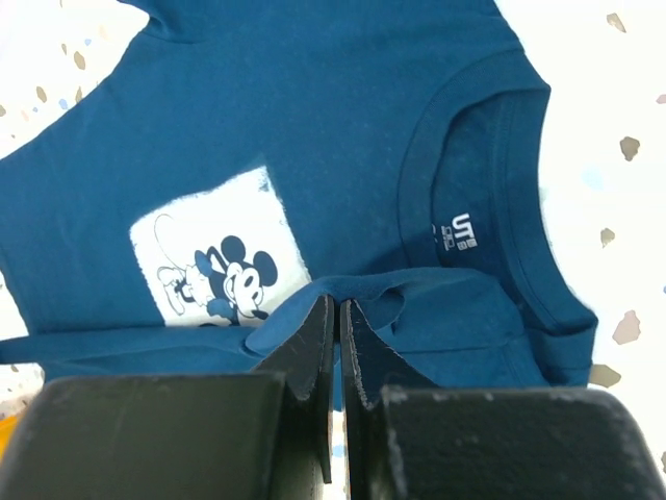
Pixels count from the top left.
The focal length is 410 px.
Query: What depth does the camera see the spot at (480, 131) at (meters)?
Result: approximately 0.233m
Query: What depth does the camera see the spot at (284, 132) at (meters)?
Result: approximately 0.291m
Query: What depth does the camera see the spot at (516, 253) at (meters)?
Result: approximately 0.244m
Query: What depth does the camera see the spot at (338, 193) at (meters)?
Result: approximately 0.285m
Query: What depth does the camera see the spot at (415, 206) at (meters)?
Result: approximately 0.262m
Query: What depth does the camera see the spot at (106, 83) at (meters)?
Result: approximately 0.351m
Query: distance the spot at (516, 253) and the spot at (284, 132)
[meters]
Result: approximately 0.175m
Query: Does the spot at (312, 231) lie beyond 0.57m of the camera?
Result: no
